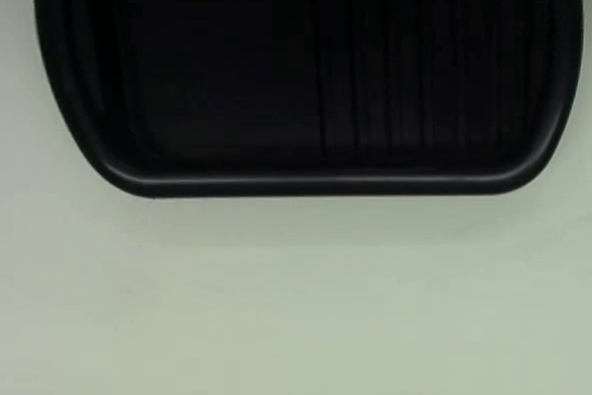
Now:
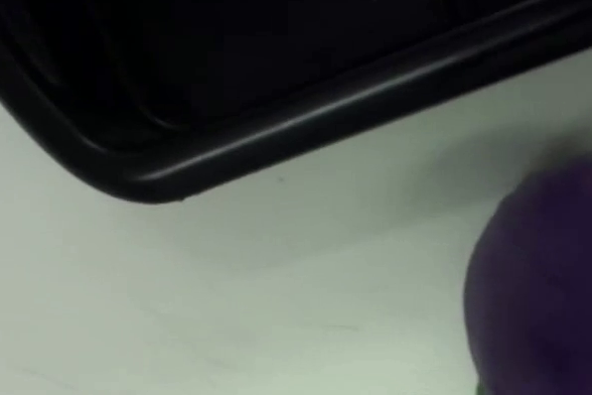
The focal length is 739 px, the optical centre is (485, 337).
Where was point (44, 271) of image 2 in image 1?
[26, 207]
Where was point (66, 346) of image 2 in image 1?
[22, 256]
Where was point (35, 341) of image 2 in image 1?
out of view
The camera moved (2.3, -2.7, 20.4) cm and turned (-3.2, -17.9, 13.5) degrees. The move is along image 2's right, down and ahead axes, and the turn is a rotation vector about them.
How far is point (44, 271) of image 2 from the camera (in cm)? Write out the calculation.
Match in image 1: (26, 207)
Lens distortion: small
With the camera's turn undone = (26, 207) rotated by (3.2, 17.9, -13.5) degrees = (279, 256)
Parallax in x = 279 - 44 = 235 px
Pixels from centre = 279 - 485 = -206 px
Depth = (focal length × move right - pixels from centre × move ahead) / parallax = (739 × 2.3 - (-206) × 20.4) / 235 = (1699.7 - (-4202.4)) / 235 = 5902.1 / 235 = 25.1 cm
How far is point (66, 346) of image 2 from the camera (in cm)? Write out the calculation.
Match in image 1: (22, 256)
Lens distortion: small
With the camera's turn undone = (22, 256) rotated by (3.2, 17.9, -13.5) degrees = (286, 299)
Parallax in x = 286 - 66 = 220 px
Pixels from centre = 286 - 485 = -199 px
Depth = (focal length × move right - pixels from centre × move ahead) / parallax = (739 × 2.3 - (-199) × 20.4) / 220 = (1699.7 - (-4059.6)) / 220 = 5759.3 / 220 = 26.2 cm
